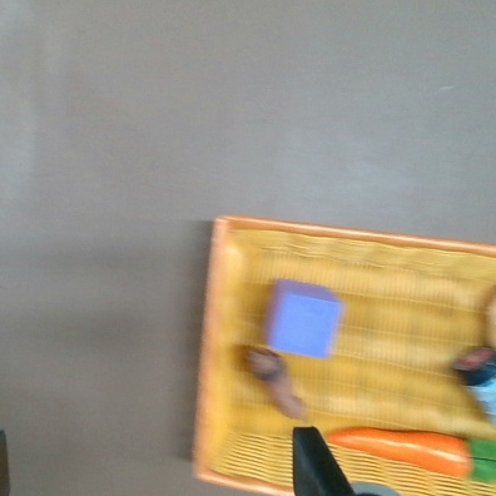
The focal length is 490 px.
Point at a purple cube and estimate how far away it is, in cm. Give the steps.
Pixel: (302, 320)
Endpoints: (269, 311), (337, 327)
Size in the image = √((337 − 269)² + (327 − 311)²) = 70 px
Real size ≈ 6.9 cm
Depth = focal length × real size ÷ size in the image = 490 × 6.9 ÷ 70 = 48.3 cm
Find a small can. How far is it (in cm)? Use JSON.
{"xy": [491, 381], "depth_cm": 49.1}
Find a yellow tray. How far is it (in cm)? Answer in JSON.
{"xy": [413, 293], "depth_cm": 52.7}
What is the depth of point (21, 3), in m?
0.545
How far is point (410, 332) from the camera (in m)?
0.532
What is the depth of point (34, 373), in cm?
57.4
